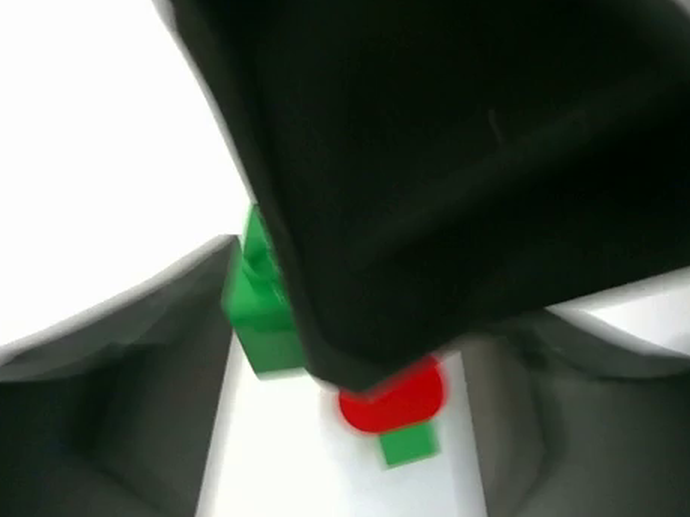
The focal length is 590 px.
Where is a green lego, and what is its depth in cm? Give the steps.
Location: (414, 442)
Edges: (382, 451), (435, 436)
Size in pixels = sqrt((435 - 382)^2 + (451 - 436)^2) = 55 px
Actual size: about 3.1 cm
Distance = focal length * actual size / size in pixels = 590 * 3.1 / 55 = 33.3 cm
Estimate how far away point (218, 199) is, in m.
0.363
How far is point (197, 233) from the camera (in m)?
0.364
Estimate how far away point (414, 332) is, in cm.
8.2
